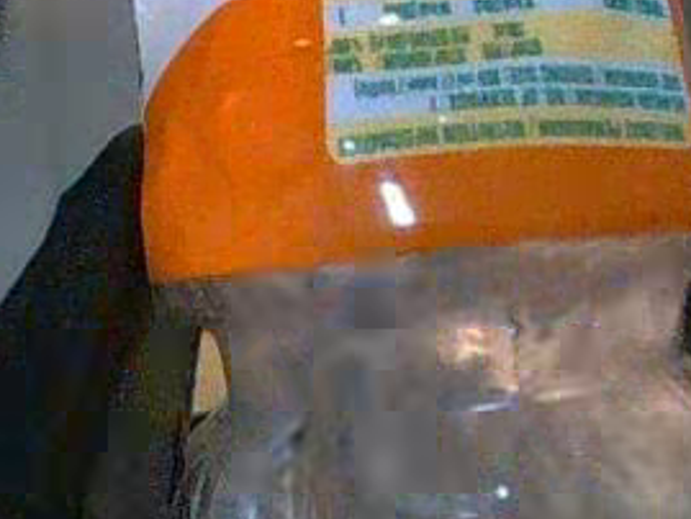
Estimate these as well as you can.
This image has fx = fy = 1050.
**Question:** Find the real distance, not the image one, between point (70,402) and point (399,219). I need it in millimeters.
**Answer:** About 23 millimeters apart.

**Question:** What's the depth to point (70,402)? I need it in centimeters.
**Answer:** About 6.5 centimeters.

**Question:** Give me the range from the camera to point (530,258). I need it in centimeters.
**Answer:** 6.8 centimeters or so.

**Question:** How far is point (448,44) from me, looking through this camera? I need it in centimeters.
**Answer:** I'd say 6.7 centimeters.

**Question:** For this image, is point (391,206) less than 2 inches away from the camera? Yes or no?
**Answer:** no

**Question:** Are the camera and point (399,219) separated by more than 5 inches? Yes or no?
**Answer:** no

